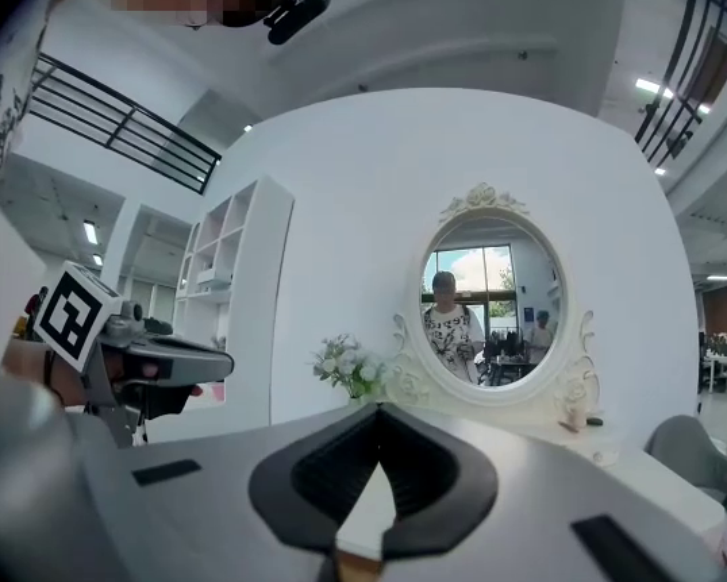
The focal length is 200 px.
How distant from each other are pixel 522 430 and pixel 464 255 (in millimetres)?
568

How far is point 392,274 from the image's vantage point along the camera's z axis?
0.727 meters

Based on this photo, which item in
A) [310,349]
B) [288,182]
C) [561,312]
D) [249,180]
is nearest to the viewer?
[561,312]

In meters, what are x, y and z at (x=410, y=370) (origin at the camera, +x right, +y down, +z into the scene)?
(0.146, 0.252, 0.607)

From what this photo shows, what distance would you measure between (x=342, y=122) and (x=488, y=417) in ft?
5.726

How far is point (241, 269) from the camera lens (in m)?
0.880

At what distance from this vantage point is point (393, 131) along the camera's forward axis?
918 millimetres

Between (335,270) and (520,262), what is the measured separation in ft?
2.286

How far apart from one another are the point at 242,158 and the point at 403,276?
2.457m

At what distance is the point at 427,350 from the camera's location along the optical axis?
1.948ft

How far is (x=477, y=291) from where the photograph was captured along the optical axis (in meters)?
0.602

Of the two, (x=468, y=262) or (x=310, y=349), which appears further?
(x=310, y=349)

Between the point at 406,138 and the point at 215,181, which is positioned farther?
the point at 215,181

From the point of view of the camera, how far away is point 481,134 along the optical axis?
0.683 meters

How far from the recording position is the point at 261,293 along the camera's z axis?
0.964 m

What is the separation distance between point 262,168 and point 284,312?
139.2 cm

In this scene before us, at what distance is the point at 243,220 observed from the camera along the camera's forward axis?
3.714ft

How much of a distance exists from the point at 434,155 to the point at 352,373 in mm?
907

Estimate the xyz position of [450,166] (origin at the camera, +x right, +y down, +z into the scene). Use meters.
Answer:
(0.340, -0.503, 0.710)

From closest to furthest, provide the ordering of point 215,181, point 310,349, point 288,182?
point 310,349
point 288,182
point 215,181

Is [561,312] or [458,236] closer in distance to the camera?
[561,312]

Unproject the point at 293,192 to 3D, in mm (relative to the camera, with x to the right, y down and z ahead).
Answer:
(-436, -612, 1187)

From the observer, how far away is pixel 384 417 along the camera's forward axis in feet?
0.307
